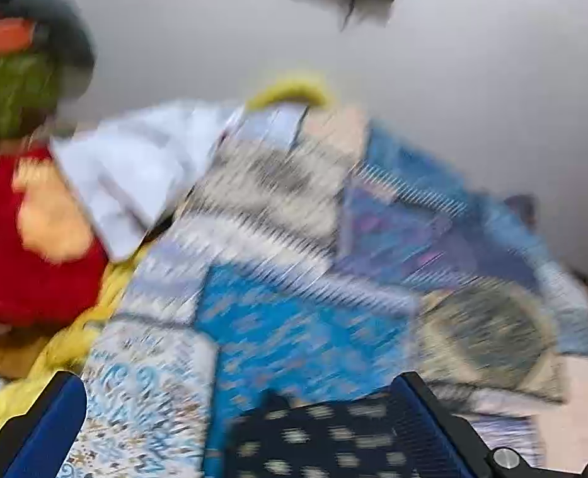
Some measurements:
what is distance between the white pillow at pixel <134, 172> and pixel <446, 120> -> Approximately 1386 millimetres.
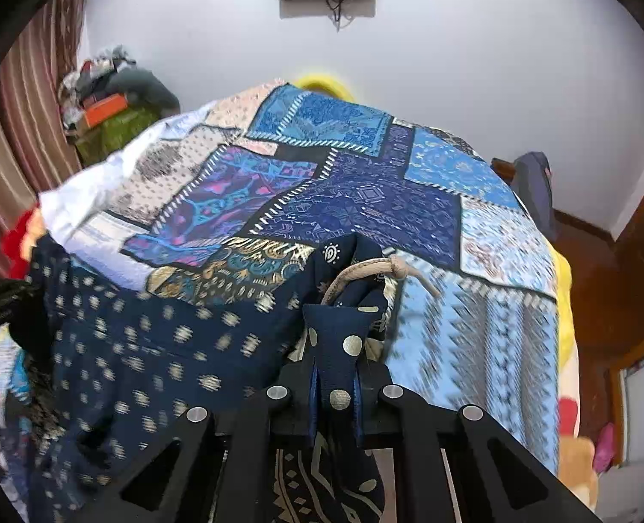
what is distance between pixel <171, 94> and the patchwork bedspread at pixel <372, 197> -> Approximately 1551 millimetres.
